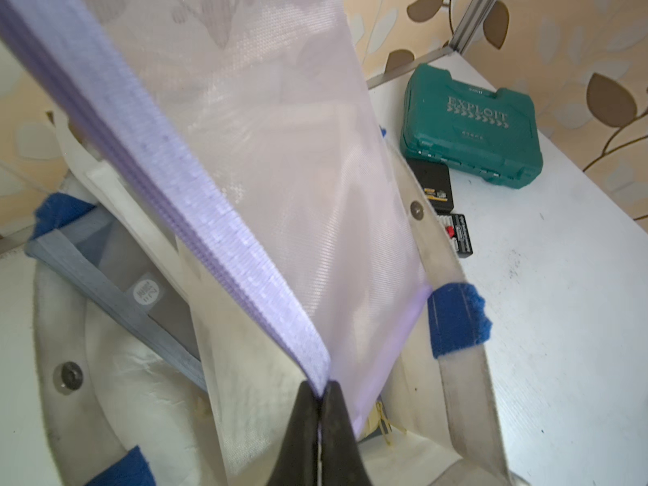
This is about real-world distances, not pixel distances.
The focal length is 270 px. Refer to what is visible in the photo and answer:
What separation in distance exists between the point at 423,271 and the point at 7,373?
456 mm

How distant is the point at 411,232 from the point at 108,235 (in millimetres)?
194

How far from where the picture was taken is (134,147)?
6.0cm

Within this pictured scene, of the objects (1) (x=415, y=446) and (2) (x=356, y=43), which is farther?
(2) (x=356, y=43)

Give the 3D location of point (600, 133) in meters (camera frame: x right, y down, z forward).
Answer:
(0.559, -0.208, 0.556)

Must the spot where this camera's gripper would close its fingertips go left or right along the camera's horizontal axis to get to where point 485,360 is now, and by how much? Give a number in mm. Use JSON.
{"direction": "right", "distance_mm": 89}

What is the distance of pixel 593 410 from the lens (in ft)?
1.246

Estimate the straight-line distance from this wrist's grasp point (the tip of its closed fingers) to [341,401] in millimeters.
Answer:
16

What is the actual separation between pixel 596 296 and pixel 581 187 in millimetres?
208

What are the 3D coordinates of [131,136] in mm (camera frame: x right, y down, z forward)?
(-43, -22, 60)

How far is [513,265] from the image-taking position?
445mm

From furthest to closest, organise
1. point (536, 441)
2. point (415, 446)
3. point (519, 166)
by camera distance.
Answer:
point (519, 166)
point (536, 441)
point (415, 446)

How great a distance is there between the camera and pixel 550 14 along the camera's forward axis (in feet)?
1.754

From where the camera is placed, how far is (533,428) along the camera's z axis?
1.184 feet

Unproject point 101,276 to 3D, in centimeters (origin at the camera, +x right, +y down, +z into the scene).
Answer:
(-12.8, 1.8, 15.3)

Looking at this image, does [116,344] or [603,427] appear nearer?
[116,344]

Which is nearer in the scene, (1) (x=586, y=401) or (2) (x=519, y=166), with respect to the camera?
(1) (x=586, y=401)

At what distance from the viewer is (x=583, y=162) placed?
1.961ft

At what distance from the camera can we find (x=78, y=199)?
15.6cm

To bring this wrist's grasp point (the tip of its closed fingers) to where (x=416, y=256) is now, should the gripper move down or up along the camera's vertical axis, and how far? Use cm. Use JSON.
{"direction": "up", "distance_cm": 4.2}

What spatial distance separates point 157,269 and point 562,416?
515mm

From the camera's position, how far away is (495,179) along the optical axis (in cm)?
48.4

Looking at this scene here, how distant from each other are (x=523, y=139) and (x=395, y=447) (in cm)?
51.2

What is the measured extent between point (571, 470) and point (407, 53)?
71.2cm

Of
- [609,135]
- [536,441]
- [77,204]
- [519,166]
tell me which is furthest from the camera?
[609,135]

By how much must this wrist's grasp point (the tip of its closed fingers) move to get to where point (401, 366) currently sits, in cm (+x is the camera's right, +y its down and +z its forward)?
(5.9, 3.6, 10.9)

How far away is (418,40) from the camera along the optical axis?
584 millimetres
